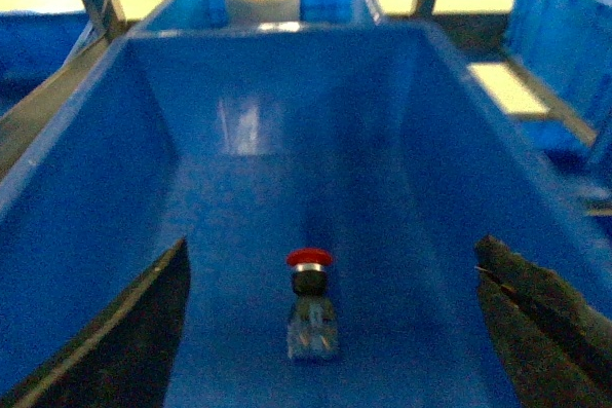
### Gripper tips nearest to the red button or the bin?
red button

